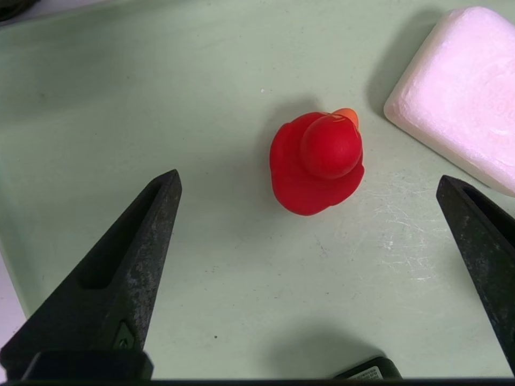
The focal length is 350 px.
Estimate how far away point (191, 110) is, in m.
0.178
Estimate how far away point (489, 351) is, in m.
0.203
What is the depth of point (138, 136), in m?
0.179
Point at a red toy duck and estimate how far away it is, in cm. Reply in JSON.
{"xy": [317, 164], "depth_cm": 14.6}
